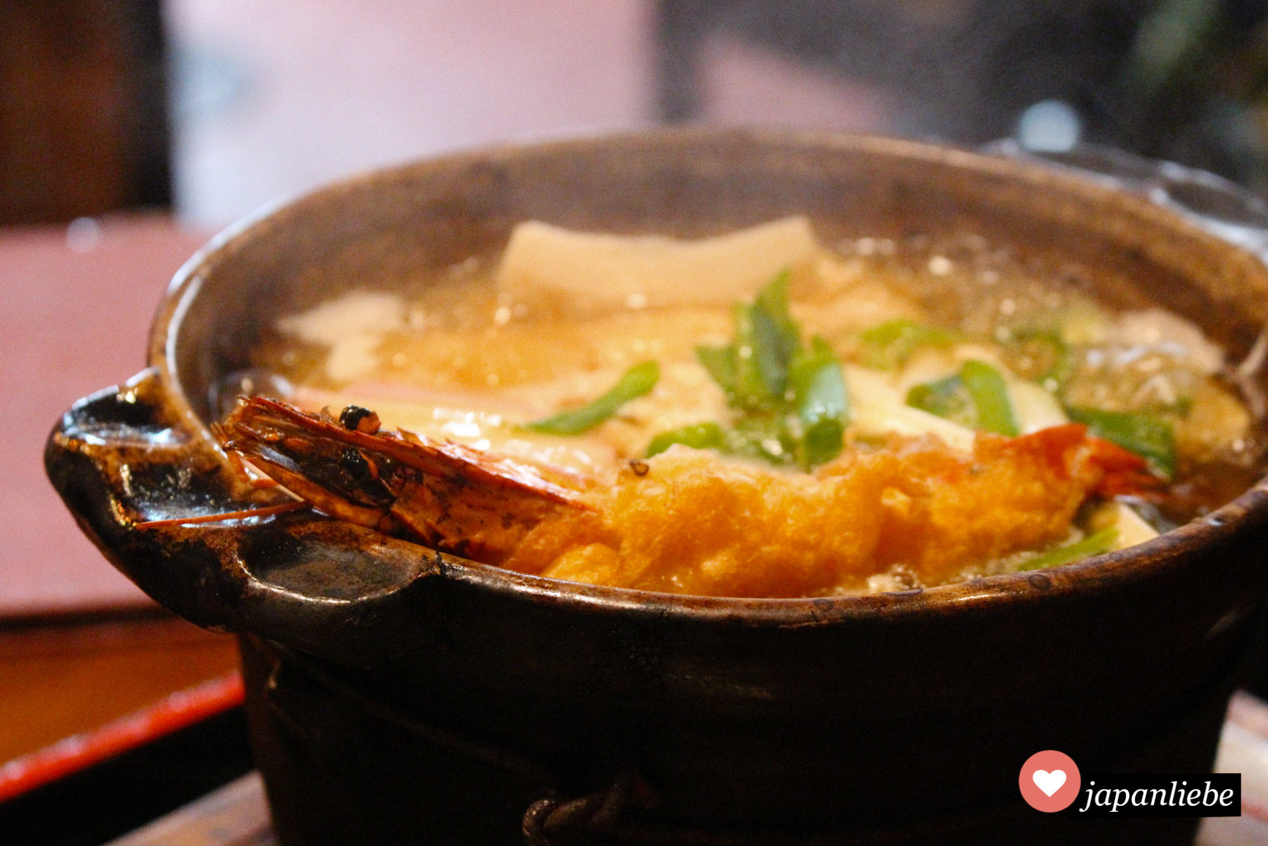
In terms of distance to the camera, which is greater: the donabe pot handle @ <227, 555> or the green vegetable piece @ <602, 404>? green vegetable piece
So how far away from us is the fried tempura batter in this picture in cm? 20.3
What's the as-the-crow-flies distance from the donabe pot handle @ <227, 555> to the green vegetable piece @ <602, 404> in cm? 8.2
